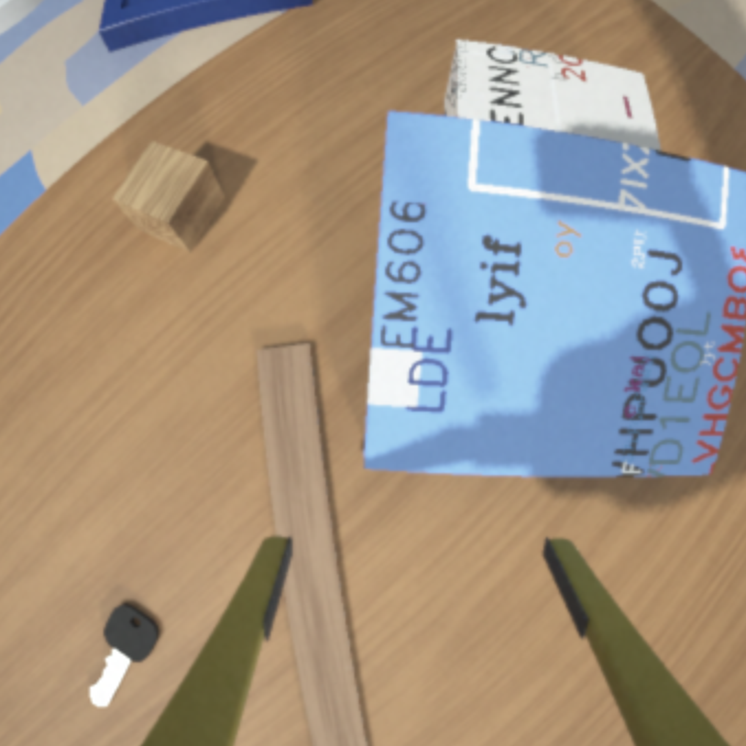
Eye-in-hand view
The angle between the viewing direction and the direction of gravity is 10 degrees.
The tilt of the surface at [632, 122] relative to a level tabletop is 0 degrees.
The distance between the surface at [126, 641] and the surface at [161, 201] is 15 centimeters.
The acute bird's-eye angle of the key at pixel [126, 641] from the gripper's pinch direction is 63 degrees.
